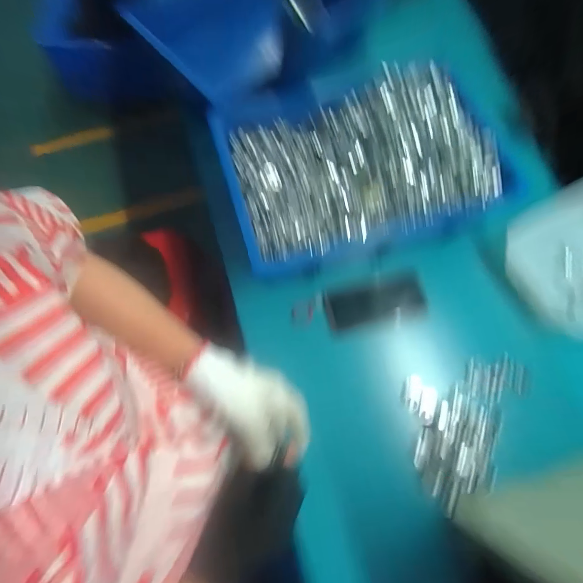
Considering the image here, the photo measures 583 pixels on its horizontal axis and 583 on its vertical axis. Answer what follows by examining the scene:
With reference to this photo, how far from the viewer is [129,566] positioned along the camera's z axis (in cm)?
25.5

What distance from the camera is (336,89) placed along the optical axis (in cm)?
78.0

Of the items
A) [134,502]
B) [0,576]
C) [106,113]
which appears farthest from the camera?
[106,113]

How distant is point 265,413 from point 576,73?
39.01 inches

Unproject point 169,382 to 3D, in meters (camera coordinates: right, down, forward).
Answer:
(-0.128, 0.096, 0.338)

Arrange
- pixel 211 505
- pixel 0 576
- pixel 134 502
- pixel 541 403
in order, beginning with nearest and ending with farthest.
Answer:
1. pixel 0 576
2. pixel 134 502
3. pixel 211 505
4. pixel 541 403

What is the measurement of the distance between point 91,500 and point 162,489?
94mm

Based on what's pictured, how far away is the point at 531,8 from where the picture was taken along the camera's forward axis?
697 millimetres

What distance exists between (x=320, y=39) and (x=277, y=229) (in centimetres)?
49.0

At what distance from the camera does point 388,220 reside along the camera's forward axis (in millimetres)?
557

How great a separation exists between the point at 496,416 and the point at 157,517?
48.3cm

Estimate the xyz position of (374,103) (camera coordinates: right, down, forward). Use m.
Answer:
(0.152, -0.341, 0.583)

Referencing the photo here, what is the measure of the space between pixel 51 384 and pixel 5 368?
26mm

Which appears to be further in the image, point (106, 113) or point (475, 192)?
point (106, 113)

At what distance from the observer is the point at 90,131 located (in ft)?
5.925

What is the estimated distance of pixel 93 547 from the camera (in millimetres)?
197

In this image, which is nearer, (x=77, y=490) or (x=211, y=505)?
(x=77, y=490)

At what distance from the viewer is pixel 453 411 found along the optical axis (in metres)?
0.498

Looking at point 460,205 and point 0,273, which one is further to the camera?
point 460,205

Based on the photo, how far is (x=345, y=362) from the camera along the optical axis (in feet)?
2.752

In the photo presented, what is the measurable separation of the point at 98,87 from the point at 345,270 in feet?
6.214

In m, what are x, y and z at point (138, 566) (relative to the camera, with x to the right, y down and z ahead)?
(-0.123, 0.221, 0.258)

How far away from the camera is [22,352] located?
0.626 ft
